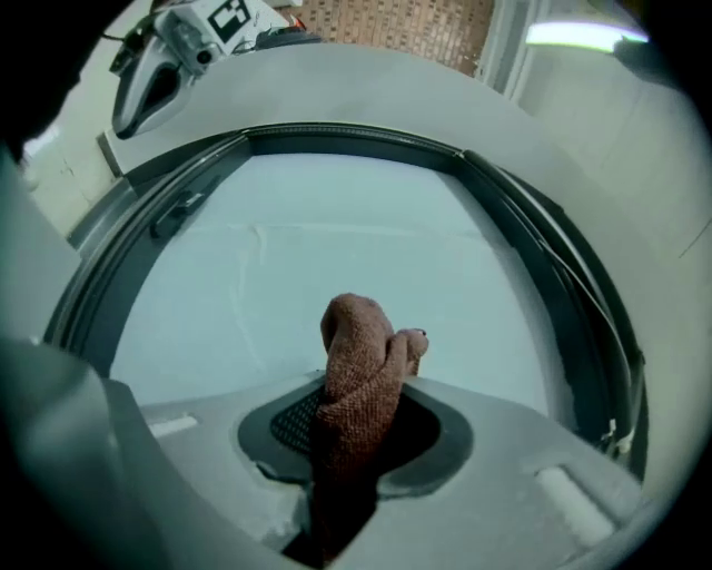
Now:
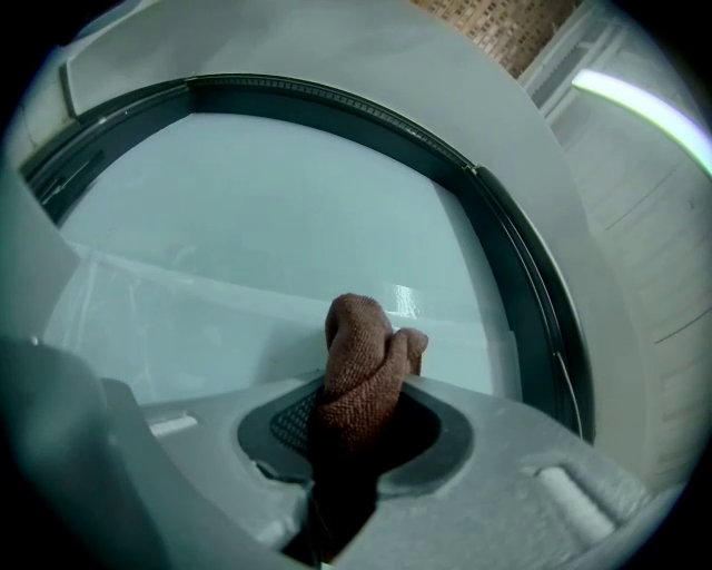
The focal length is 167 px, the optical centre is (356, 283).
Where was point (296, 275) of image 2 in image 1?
[379, 219]
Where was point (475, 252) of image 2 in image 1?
[472, 206]
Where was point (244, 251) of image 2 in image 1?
[353, 213]
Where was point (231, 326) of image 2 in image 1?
[361, 236]
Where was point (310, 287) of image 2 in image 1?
[387, 223]
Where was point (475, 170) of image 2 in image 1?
[463, 154]
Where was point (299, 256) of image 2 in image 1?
[377, 213]
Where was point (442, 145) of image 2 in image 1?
[431, 144]
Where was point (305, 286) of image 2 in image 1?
[385, 222]
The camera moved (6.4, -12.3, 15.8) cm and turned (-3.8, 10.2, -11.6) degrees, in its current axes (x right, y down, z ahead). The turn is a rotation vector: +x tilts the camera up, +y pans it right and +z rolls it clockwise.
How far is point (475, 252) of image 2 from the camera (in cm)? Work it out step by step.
In image 1: (472, 206)
Lens distortion: too large to triangulate
Estimated depth ~ 28.3 cm
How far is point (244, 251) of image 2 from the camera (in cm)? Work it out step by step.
In image 1: (353, 213)
Lens distortion: too large to triangulate
Estimated depth ~ 12.3 cm
